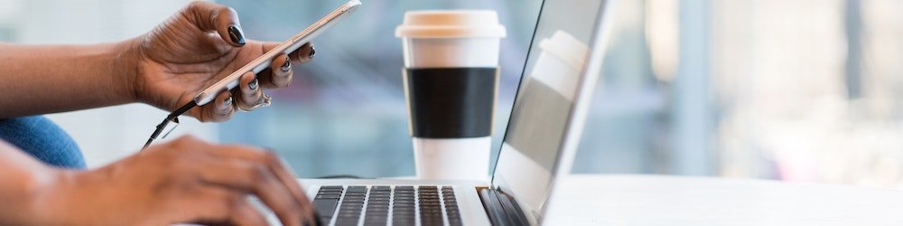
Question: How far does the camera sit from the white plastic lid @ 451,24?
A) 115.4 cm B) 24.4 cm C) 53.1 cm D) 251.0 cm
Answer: A)

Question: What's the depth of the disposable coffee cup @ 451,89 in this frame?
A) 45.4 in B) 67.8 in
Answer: A)

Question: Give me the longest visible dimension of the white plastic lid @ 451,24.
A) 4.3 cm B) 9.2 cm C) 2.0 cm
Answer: B)

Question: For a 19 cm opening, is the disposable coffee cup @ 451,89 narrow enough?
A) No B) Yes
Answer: B)

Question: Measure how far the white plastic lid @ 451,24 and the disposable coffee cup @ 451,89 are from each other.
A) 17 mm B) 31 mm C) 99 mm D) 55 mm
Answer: D)

